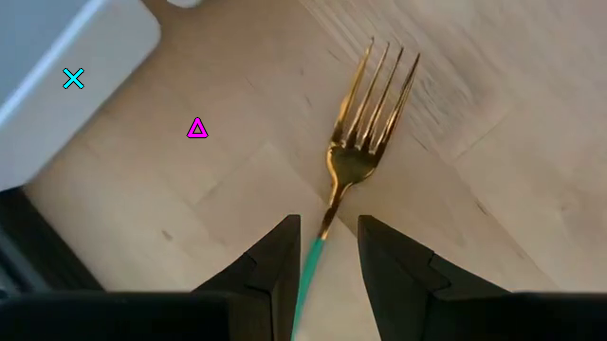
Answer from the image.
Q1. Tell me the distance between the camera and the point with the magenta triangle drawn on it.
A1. Somewhere near 5 inches.

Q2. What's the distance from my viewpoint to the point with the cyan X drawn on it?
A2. Maybe 4 inches.

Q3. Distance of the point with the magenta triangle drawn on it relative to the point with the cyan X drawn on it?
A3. About 2 inches, straight-line.

